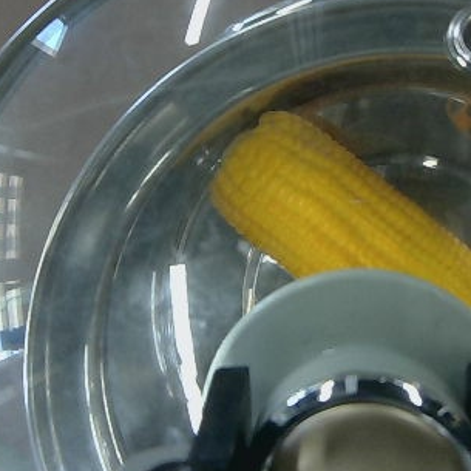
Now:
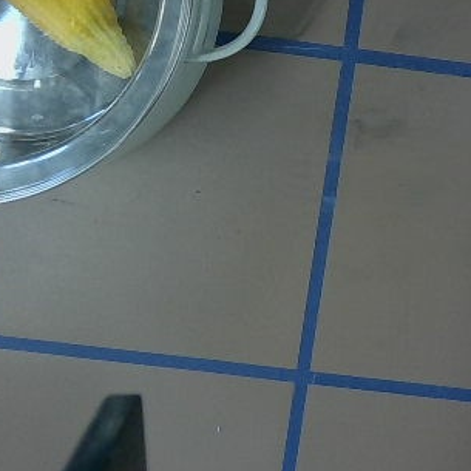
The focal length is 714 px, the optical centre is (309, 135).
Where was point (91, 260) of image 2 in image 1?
out of view
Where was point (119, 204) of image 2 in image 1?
out of view
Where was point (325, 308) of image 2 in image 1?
out of view
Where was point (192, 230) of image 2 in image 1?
out of view
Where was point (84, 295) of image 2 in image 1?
out of view
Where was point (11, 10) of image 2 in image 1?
hidden
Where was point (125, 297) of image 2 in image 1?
out of view
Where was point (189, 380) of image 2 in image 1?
out of view
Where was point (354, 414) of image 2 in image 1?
out of view
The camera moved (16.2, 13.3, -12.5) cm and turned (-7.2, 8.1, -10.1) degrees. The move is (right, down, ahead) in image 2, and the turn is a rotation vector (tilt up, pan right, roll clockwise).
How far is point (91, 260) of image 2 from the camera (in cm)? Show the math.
Same point in image 1: out of view, so can't triangulate
Depth ≈ 51.1 cm
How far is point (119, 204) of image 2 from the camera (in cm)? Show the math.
Same point in image 1: out of view, so can't triangulate
Depth ≈ 50.5 cm
